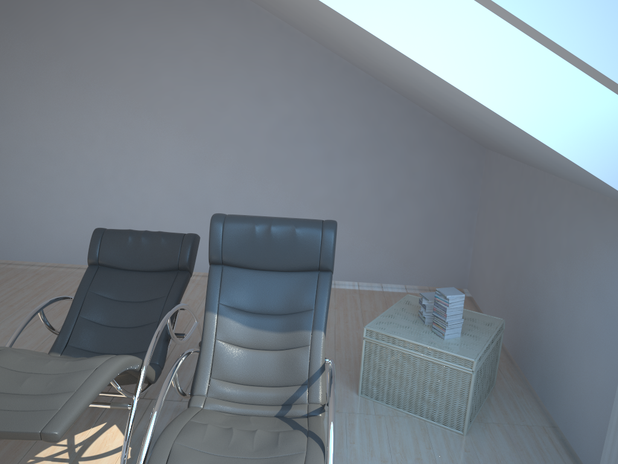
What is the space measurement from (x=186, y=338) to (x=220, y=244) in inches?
35.7

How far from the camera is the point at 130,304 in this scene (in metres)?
3.51

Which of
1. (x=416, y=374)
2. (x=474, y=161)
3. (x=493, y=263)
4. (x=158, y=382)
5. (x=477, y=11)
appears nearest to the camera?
(x=477, y=11)

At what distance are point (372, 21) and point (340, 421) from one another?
2330 millimetres

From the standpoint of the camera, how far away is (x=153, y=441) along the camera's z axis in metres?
3.06

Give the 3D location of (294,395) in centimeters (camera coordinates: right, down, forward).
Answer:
(-8, 85, 280)

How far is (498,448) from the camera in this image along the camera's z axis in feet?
10.4

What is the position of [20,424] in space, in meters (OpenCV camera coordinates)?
(-1.12, 0.74, 2.07)

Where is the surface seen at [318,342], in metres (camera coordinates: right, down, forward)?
(0.05, 0.59, 2.89)

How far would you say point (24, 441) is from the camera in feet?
9.87

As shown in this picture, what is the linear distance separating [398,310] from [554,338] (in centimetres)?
101

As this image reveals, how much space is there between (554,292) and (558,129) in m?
1.51

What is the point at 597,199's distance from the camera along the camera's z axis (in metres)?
3.01

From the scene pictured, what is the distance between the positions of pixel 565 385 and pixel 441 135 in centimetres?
271

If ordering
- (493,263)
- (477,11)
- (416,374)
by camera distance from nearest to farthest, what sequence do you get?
(477,11)
(416,374)
(493,263)

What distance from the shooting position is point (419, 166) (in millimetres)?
5294

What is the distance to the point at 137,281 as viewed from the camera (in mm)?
3644

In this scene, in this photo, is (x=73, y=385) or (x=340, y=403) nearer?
(x=73, y=385)

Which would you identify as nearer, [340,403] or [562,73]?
[562,73]

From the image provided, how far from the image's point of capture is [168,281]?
362cm

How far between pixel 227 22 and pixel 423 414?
383cm

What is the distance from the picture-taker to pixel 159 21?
5.05 m
